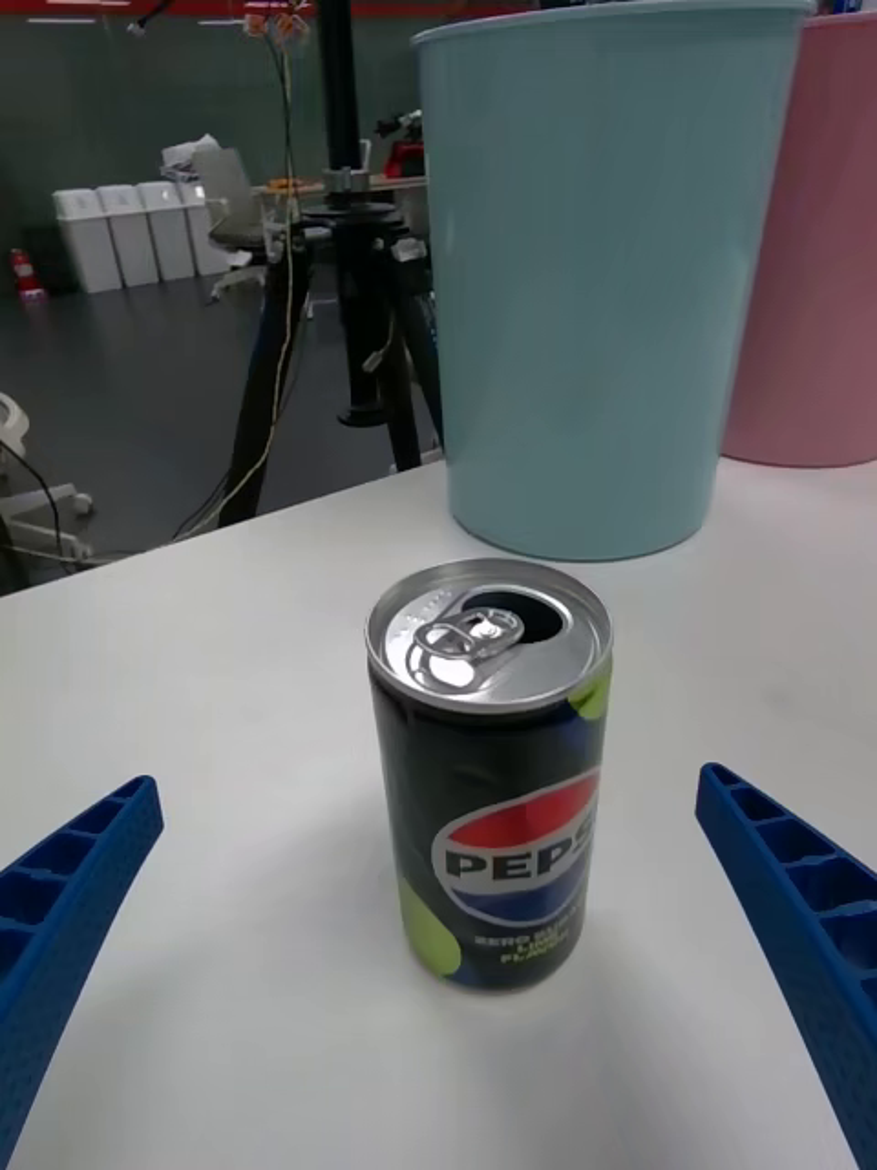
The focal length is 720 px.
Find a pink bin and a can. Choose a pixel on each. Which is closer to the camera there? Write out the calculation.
Pink bin: pixel (808, 359), depth ≈ 40.4 cm
Can: pixel (492, 713), depth ≈ 13.3 cm
Depths: 13.3 < 40.4
Answer: can
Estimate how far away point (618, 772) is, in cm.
24.4
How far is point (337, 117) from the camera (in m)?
0.671
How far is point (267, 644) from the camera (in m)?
0.319
